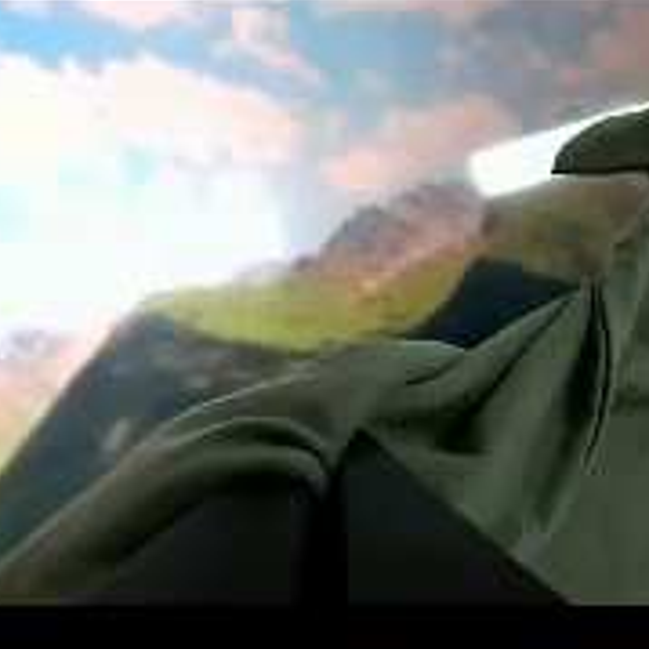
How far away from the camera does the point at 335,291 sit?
523 millimetres

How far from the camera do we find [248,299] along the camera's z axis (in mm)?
490

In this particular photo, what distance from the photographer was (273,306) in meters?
0.50

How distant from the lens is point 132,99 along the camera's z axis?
47.8 centimetres

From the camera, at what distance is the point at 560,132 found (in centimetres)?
65.7
